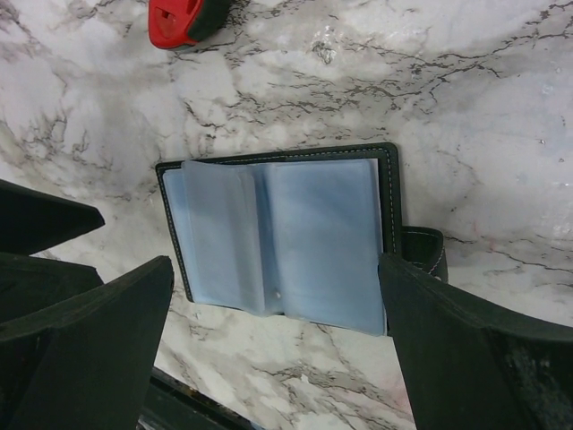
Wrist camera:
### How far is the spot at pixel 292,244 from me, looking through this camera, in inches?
7.7 in

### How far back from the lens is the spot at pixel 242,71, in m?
0.186 m

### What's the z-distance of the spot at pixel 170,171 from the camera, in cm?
22.5 cm

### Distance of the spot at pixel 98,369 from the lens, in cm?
9.0 cm

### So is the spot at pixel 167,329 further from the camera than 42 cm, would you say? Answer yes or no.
no

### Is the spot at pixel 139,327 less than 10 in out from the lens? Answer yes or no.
yes

